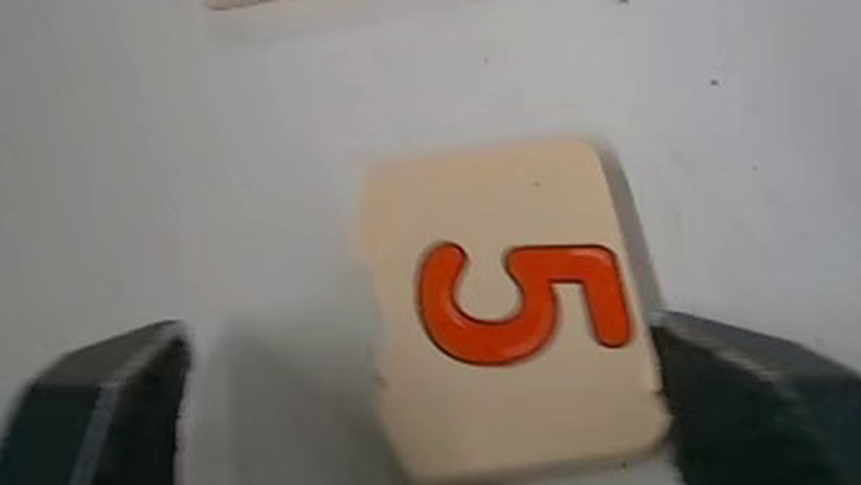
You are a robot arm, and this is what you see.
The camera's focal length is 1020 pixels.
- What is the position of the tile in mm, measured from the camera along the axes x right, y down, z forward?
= [20, 7, 106]
